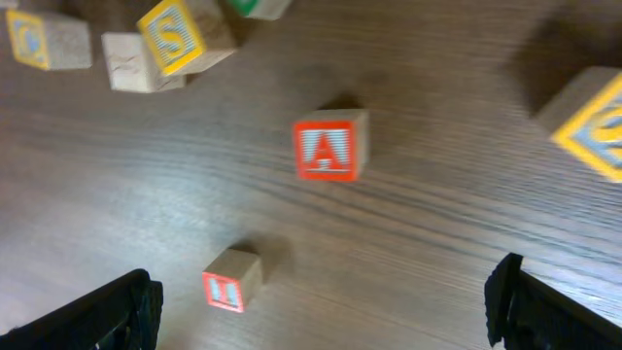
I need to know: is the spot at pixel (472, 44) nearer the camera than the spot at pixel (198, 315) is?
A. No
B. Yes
B. Yes
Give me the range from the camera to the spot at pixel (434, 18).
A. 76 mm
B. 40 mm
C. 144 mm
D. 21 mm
C. 144 mm
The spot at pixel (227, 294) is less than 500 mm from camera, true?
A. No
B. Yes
B. Yes
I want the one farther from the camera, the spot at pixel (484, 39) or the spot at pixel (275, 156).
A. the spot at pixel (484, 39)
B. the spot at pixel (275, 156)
B. the spot at pixel (275, 156)
